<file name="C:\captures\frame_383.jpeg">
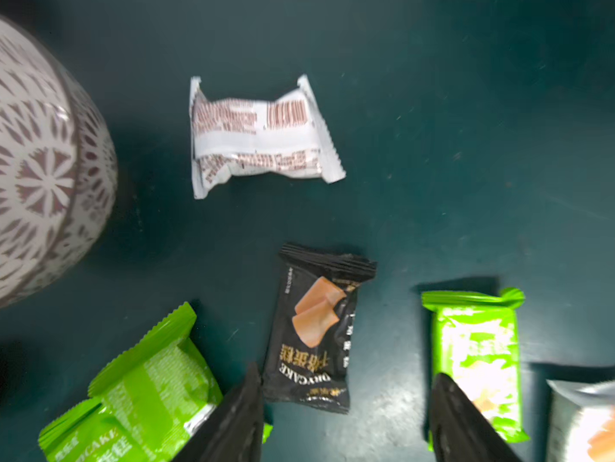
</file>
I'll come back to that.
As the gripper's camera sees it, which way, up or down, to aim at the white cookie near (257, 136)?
Up.
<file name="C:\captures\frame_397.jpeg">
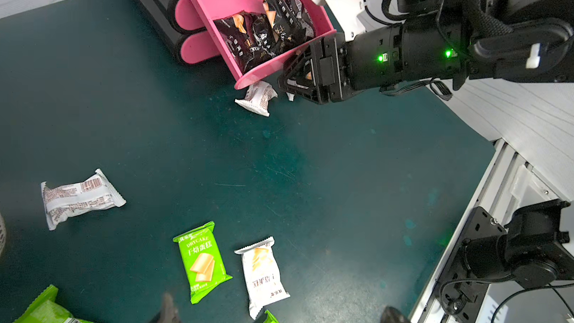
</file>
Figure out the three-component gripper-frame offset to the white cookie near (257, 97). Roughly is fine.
Left by 1 inch, up by 1 inch, forward by 13 inches.
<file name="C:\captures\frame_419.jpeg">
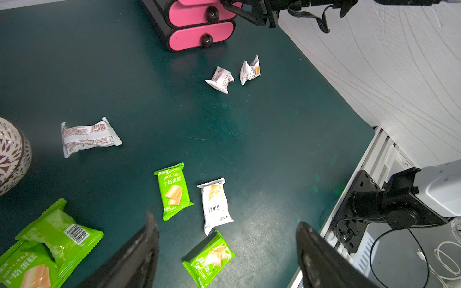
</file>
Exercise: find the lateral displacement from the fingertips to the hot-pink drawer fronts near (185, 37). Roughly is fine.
Left by 4 inches.
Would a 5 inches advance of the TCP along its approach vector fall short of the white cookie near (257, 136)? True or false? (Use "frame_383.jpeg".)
False.
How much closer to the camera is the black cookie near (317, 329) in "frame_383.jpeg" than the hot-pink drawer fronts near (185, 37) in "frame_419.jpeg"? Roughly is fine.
8 inches.
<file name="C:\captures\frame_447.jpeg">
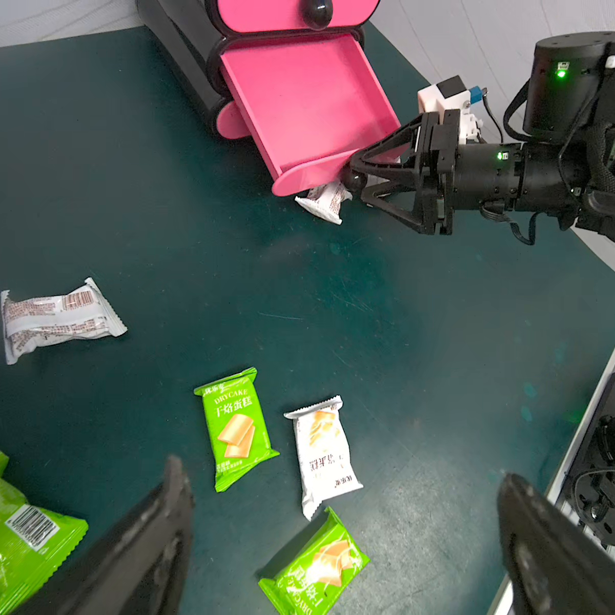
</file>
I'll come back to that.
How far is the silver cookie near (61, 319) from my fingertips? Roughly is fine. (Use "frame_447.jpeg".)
11 inches.
